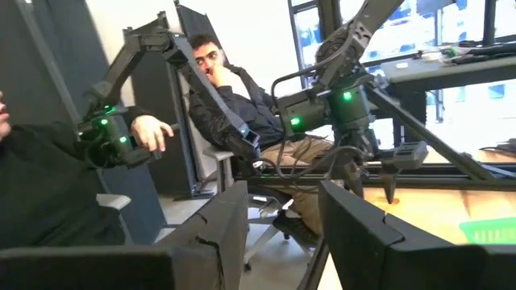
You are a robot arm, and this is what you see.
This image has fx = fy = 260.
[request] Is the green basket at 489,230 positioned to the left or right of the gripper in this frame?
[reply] From what I can see, right.
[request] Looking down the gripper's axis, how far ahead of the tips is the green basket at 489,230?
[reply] About 0.145 m.
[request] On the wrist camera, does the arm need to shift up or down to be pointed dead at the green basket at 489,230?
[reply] Shift down, then it points at the green basket at 489,230.
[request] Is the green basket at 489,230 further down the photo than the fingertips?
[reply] Yes.
